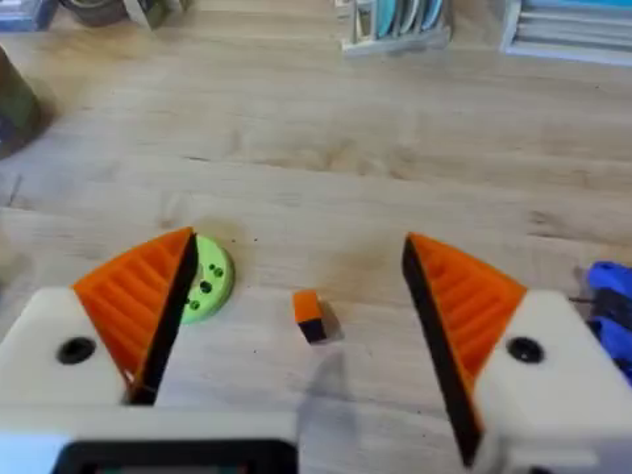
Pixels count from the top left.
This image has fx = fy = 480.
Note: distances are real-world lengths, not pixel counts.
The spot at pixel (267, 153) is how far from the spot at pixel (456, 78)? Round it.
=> about 23 centimetres
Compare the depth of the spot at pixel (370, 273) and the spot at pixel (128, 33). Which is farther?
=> the spot at pixel (128, 33)
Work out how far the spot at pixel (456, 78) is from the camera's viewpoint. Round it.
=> about 55 centimetres
